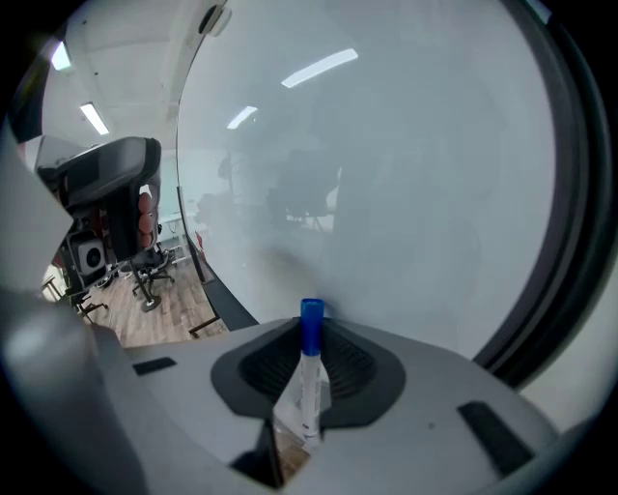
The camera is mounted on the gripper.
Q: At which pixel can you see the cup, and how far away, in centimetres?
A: This photo doesn't show any cup.
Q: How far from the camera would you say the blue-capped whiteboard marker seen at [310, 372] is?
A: 10.4 centimeters.
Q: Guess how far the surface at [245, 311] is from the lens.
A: 28.2 centimeters.
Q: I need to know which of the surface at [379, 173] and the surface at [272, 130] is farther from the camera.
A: The surface at [272, 130].
